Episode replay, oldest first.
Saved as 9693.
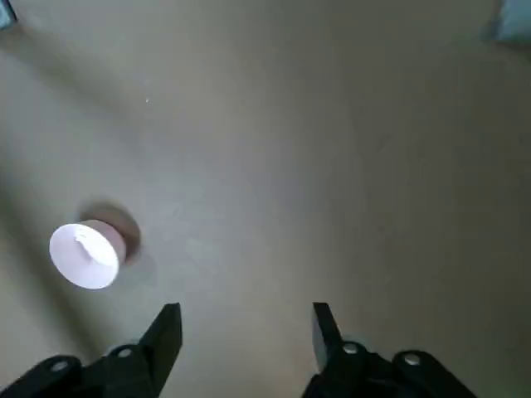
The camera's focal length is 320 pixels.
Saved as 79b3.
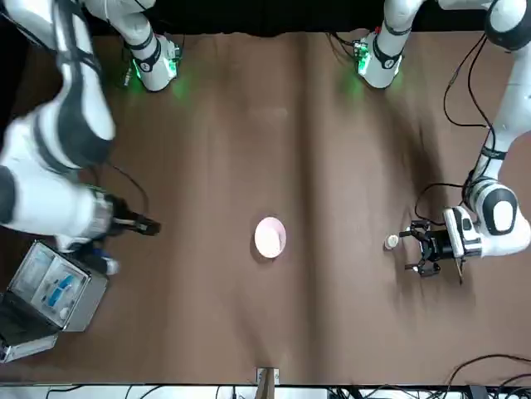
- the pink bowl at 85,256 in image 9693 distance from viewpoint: 54.4 cm
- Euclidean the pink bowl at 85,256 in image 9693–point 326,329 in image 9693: 54.1 cm
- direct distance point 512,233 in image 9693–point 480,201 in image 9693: 6.6 cm
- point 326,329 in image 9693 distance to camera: 11.7 cm
